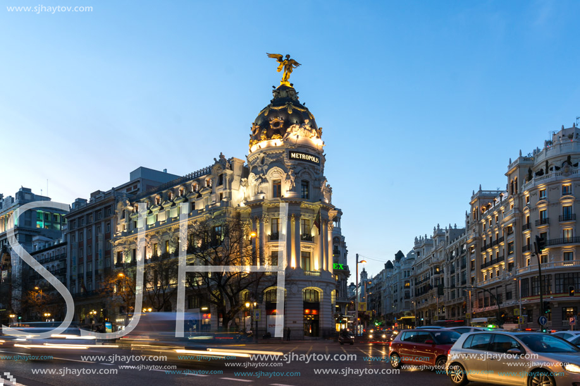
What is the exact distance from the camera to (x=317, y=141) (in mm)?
70062

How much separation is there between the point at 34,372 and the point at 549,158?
66.3m

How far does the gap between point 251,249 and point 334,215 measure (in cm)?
1421

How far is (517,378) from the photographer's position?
13883mm

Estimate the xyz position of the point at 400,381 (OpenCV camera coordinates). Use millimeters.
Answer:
(3169, 5427, 16891)

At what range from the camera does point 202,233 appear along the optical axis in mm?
58969

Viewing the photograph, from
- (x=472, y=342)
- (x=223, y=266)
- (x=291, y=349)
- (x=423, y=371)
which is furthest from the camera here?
(x=223, y=266)

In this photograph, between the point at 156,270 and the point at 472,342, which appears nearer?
the point at 472,342

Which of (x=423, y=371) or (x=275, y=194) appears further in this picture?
(x=275, y=194)

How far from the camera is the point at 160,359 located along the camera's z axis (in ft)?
81.9

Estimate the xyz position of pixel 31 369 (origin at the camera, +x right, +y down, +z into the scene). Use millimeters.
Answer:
(-8984, 6144, 20422)

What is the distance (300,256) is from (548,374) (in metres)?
53.6

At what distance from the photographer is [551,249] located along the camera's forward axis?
6869cm

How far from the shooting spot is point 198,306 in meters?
72.7

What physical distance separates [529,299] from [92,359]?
57.8m

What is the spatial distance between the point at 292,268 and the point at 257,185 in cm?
1088

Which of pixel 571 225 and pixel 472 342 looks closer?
pixel 472 342

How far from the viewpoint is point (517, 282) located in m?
73.3

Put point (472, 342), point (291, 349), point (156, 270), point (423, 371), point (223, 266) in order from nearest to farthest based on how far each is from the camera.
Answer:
point (472, 342) < point (423, 371) < point (291, 349) < point (223, 266) < point (156, 270)

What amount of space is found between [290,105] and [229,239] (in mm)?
20187

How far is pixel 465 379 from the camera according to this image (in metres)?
15.6

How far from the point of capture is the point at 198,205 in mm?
76812

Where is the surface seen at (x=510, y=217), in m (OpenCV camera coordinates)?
(28.59, 3.12, 76.19)
